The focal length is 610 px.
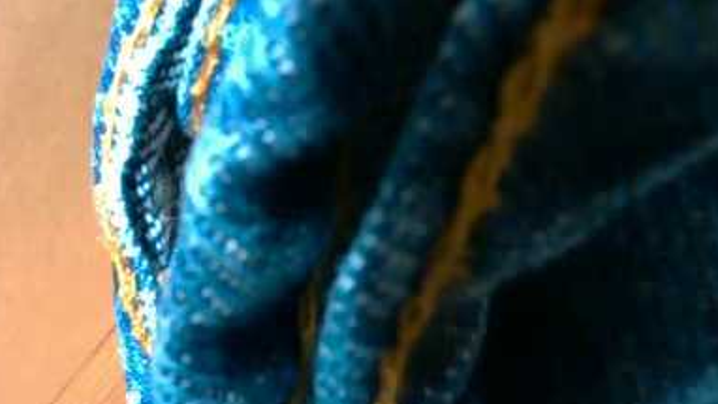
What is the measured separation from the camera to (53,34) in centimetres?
37.2

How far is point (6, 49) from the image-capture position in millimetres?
359

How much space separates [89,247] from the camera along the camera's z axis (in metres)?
0.53

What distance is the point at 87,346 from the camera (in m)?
0.63

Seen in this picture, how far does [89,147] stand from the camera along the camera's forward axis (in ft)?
1.47

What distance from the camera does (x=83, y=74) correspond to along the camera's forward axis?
0.40 meters

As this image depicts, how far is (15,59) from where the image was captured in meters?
0.37
